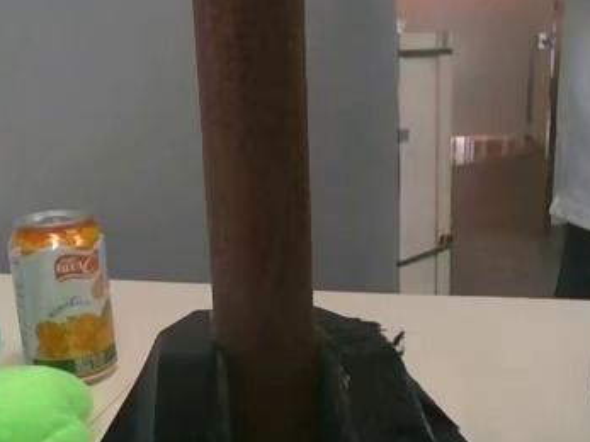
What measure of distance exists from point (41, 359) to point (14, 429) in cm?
12.8

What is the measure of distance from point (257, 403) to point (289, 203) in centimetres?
2.4

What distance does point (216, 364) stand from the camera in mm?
75

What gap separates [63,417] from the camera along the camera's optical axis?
0.315m

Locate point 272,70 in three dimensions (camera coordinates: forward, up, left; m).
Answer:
(0.073, 0.016, 0.003)

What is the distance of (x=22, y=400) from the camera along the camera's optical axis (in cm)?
31.3

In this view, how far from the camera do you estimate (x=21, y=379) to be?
12.74 inches

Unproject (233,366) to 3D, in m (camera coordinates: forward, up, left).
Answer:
(0.078, -0.017, 0.007)

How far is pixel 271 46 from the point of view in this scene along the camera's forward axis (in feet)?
0.239

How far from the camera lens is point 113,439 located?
6.6 cm

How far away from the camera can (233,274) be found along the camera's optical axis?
0.253 feet

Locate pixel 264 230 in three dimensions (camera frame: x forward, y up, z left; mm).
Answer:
(76, -1, 4)

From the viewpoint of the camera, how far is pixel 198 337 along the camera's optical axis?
0.079m

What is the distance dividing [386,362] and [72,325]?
38.4cm

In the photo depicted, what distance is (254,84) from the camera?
0.239 ft
